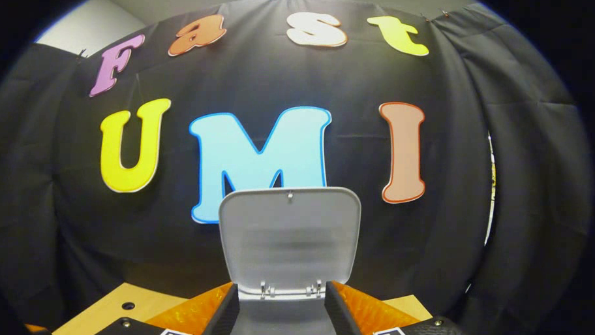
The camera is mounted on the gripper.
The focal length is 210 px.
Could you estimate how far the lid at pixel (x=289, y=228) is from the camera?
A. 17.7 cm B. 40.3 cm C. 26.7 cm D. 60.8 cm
C.
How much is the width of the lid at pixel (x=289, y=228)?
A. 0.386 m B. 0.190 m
B.
